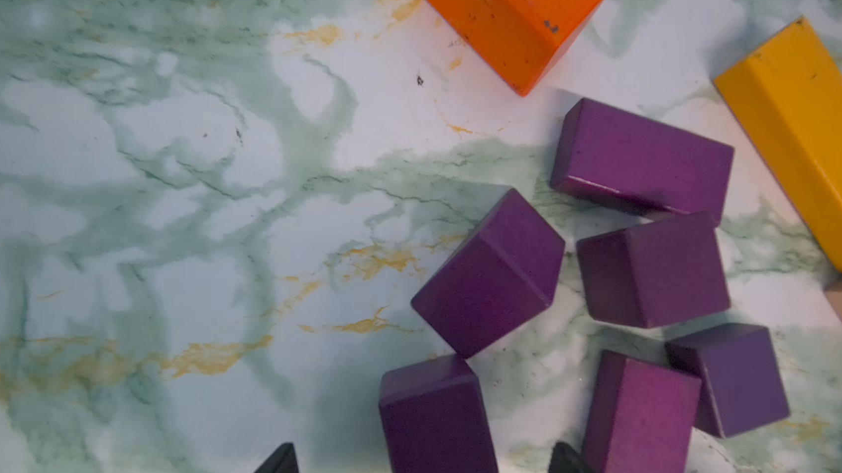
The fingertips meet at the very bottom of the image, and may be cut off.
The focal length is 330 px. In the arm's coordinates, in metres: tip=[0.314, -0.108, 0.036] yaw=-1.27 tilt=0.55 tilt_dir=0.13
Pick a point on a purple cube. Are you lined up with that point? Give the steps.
Purple cube: pixel (441, 421)
Where the gripper would land: (417, 459)
Gap right in the picture ~ 0.007 m
Gap up in the picture ~ 0.009 m
Picture right, in the arm's axes = (cos(yaw), sin(yaw)) = (cos(-1.27), sin(-1.27)) = (0.296, -0.955)
Picture up, in the arm's axes = (-sin(yaw), cos(yaw)) = (0.955, 0.296)
Move = gap right * picture right + gap up * picture up = 0.007 * (0.296, -0.955) + 0.009 * (0.955, 0.296) = (0.011, -0.004) m
New position = tip + move = (0.314, -0.108) + (0.011, -0.004) = (0.325, -0.112) m
Length of the move = sqrt(0.011**2 + (-0.004)**2) = 0.012 m
Lined up (within 0.02 m)? 0.012 < 0.02, so yes
